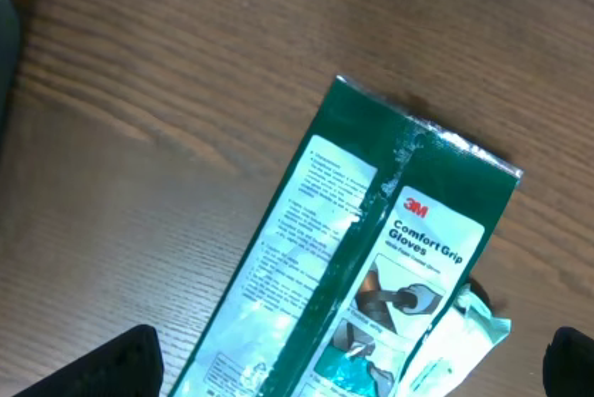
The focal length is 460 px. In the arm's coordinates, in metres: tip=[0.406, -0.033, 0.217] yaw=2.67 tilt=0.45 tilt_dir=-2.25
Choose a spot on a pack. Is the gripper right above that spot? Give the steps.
Pack: at (347, 246)
Where the gripper would land: (315, 234)
Offset right in the picture ≈ 0.020 m
Offset up in the picture ≈ -0.007 m
Picture right, in the arm's axes = (cos(yaw), sin(yaw)) = (cos(2.67), sin(2.67)) = (-0.891, 0.454)
Picture up, in the arm's axes = (-sin(yaw), cos(yaw)) = (-0.454, -0.891)
Move = offset right × picture right + offset up × picture up = 0.020 × (-0.891, 0.454) + (-0.007) × (-0.454, -0.891) = (-0.015, 0.015) m
Target = tip + move = (0.406, -0.033) + (-0.015, 0.015) = (0.391, -0.018) m
Distance to move = √((-0.015)² + 0.015²) = 0.021 m
Lined up (within 0.02 m)? 0.021 ≥ 0.02, so no
